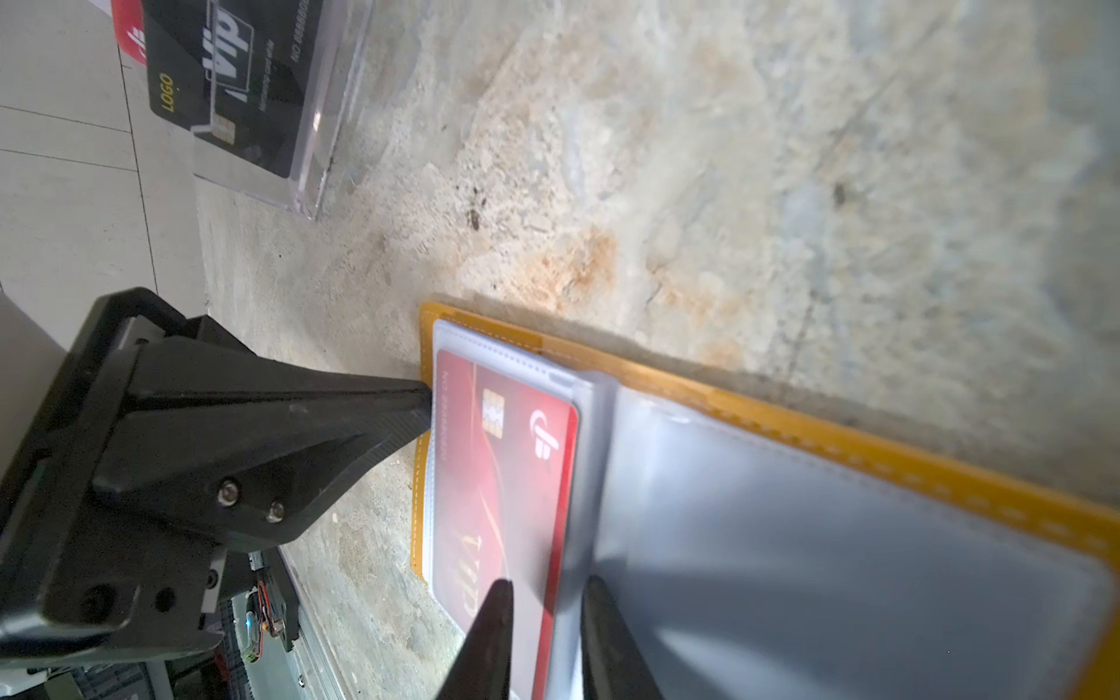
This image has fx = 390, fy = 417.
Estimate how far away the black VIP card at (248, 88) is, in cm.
15.8
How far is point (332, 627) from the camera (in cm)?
29.1
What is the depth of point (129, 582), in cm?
9.9
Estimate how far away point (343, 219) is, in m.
0.180
